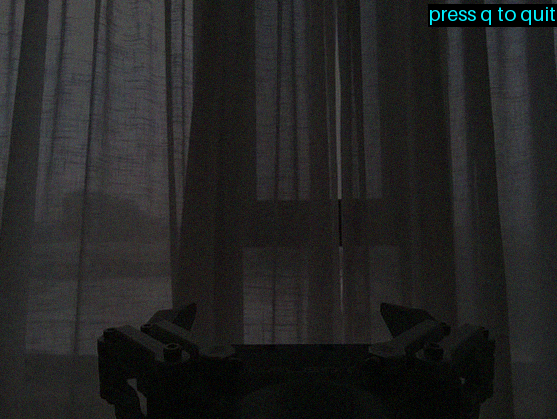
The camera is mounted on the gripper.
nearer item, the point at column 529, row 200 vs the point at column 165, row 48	the point at column 529, row 200
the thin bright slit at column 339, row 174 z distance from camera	560 centimeters
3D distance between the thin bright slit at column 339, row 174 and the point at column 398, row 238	120 centimeters
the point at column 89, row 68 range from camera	657 centimeters
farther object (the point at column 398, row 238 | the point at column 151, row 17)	the point at column 151, row 17
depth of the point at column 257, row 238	570 centimeters
